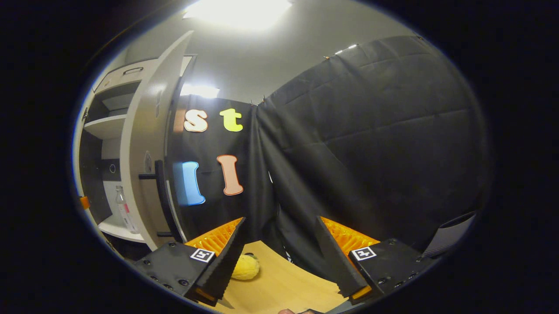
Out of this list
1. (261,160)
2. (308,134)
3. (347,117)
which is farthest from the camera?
(261,160)

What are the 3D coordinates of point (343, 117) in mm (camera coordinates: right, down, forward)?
(309, -239, 595)

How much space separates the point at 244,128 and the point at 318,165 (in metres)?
0.69

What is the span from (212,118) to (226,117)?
129mm

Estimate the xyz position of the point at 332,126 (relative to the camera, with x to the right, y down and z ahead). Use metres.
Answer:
(0.265, -0.194, 0.651)

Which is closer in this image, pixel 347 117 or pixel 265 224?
pixel 347 117

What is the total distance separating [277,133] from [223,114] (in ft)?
1.52

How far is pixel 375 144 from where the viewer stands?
0.49 m

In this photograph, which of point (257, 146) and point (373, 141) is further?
point (257, 146)

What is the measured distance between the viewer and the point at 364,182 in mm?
540

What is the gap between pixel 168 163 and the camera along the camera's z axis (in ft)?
0.85

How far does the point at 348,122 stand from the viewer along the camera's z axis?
57.9 cm

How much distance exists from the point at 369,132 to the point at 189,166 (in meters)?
0.92

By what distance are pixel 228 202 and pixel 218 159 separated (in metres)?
0.31

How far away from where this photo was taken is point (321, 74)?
65.6cm

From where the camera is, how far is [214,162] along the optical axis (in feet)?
2.64

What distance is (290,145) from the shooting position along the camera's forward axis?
869 millimetres

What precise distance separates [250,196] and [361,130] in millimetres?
821

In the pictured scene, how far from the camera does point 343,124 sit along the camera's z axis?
601mm

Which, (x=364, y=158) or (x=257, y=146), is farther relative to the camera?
(x=257, y=146)

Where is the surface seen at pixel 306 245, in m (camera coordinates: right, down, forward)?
(0.182, 0.660, 0.776)

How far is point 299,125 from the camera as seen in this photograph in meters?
0.82

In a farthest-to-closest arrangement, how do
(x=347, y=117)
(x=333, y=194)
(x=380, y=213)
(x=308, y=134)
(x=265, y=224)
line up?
(x=265, y=224)
(x=308, y=134)
(x=333, y=194)
(x=347, y=117)
(x=380, y=213)
